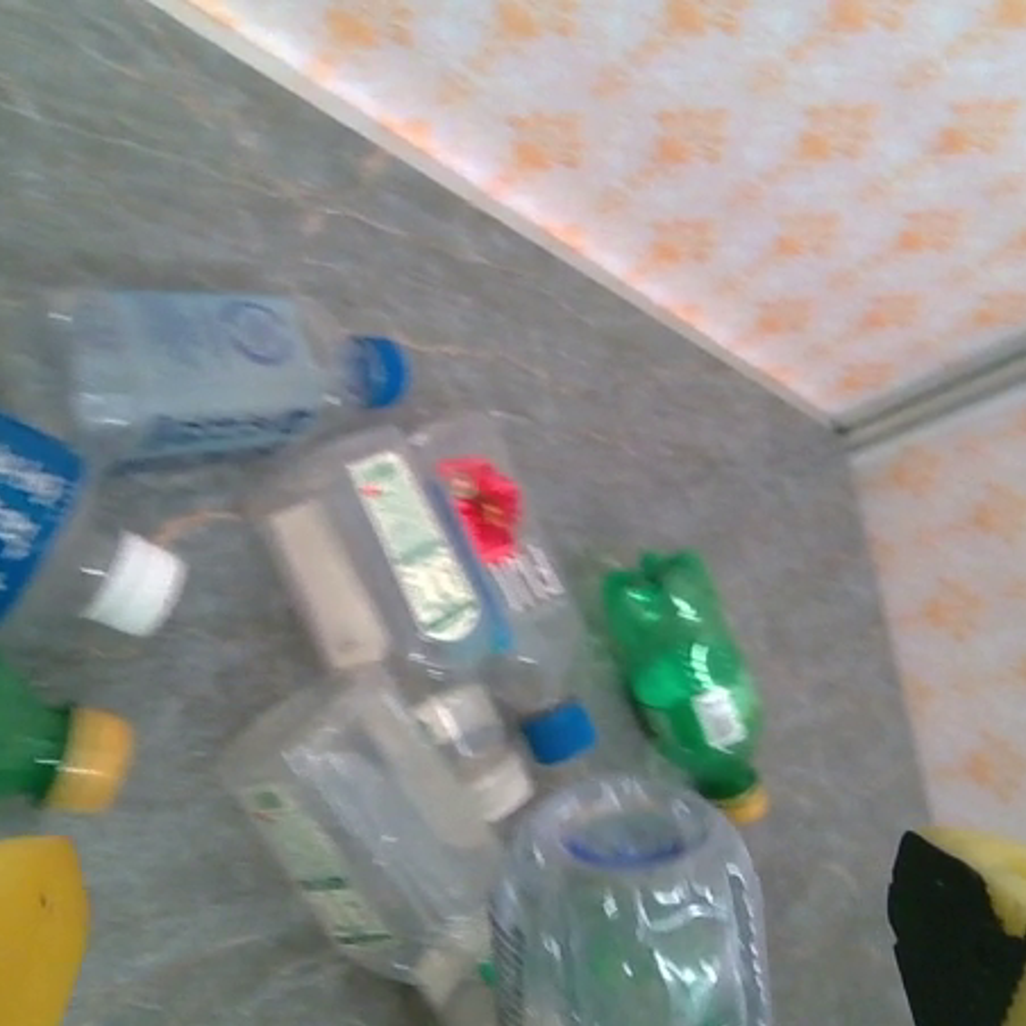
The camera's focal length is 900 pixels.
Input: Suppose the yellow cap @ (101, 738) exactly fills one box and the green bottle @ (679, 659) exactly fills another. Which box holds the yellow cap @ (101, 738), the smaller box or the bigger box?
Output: the smaller box
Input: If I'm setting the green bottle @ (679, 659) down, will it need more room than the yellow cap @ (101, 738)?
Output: yes
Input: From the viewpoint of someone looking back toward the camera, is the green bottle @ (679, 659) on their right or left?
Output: left
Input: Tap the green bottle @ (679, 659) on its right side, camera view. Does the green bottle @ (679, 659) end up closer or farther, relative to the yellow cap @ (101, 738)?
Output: closer
